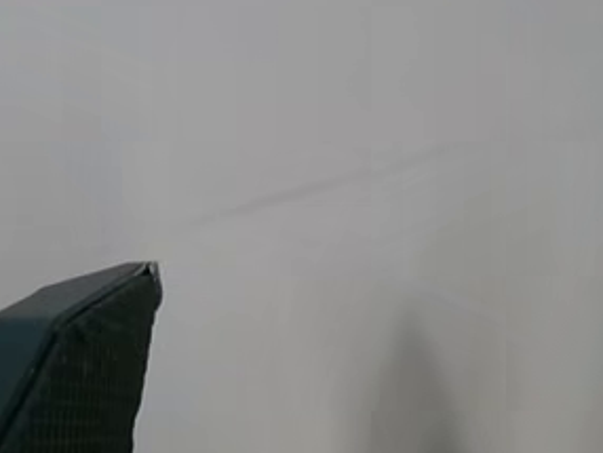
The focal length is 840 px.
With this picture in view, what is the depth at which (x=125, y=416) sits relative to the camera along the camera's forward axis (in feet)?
0.299

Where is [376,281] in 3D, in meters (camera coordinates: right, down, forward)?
(0.018, 0.013, 0.199)

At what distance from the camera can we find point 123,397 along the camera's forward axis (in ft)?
0.299

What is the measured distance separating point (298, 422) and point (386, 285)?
44mm

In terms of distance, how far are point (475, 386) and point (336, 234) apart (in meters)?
0.057

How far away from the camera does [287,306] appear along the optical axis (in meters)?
0.193

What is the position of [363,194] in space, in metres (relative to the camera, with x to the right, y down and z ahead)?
(0.017, -0.008, 0.222)

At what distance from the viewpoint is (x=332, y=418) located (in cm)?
16.9

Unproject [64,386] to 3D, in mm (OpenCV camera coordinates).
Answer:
(-20, 14, 74)

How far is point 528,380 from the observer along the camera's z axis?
17.4 cm

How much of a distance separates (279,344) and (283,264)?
0.085 ft

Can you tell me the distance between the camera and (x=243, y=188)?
0.226 metres

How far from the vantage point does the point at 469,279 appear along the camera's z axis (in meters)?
0.198

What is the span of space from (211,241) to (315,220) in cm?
2.7

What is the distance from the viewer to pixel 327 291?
196 millimetres

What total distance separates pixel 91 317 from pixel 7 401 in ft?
0.052

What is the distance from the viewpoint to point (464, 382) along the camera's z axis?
0.571ft
